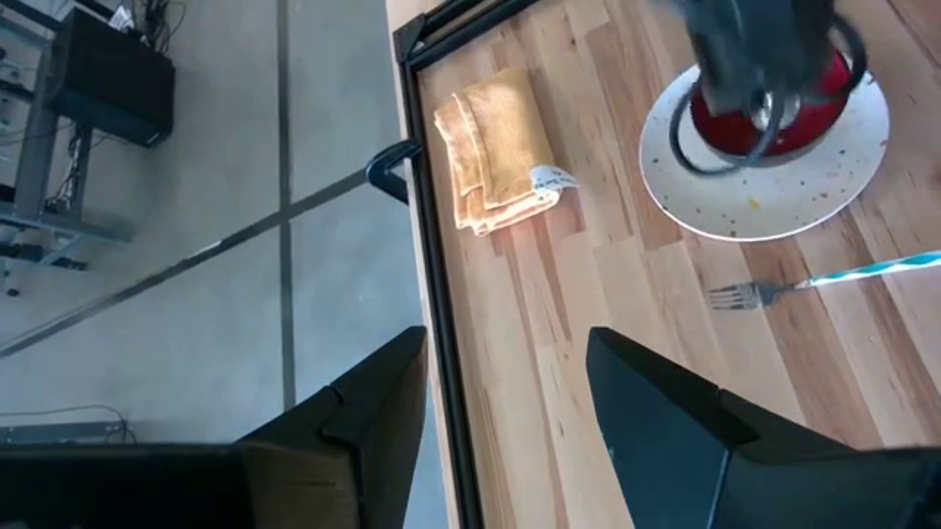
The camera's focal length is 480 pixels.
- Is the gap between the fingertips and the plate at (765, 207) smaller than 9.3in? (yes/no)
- no
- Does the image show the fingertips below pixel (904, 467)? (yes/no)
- no
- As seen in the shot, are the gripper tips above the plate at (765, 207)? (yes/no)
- no
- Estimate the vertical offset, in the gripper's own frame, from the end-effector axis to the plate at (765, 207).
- 1.6in down
